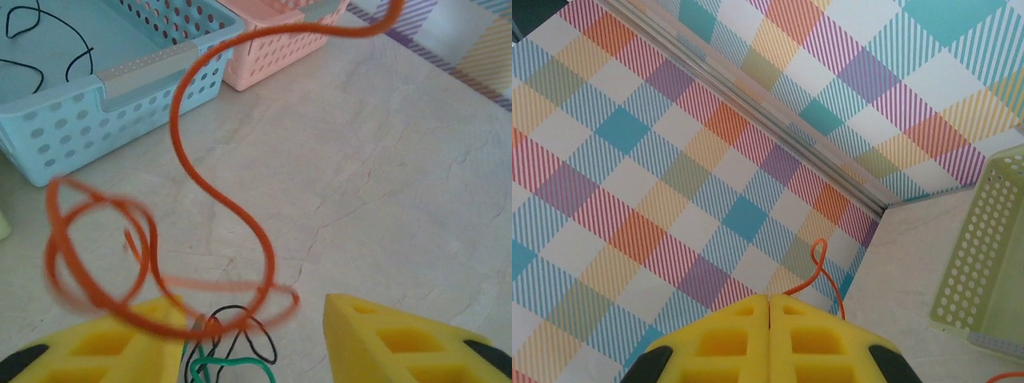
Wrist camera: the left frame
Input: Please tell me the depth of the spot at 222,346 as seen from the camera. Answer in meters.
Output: 0.20 meters
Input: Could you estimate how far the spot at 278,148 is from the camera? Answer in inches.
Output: 12 inches
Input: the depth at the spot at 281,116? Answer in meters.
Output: 0.34 meters
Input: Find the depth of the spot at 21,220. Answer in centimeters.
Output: 22 centimeters
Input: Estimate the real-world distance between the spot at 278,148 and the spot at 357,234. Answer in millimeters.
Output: 111 millimeters
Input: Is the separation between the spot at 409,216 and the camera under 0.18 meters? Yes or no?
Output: No
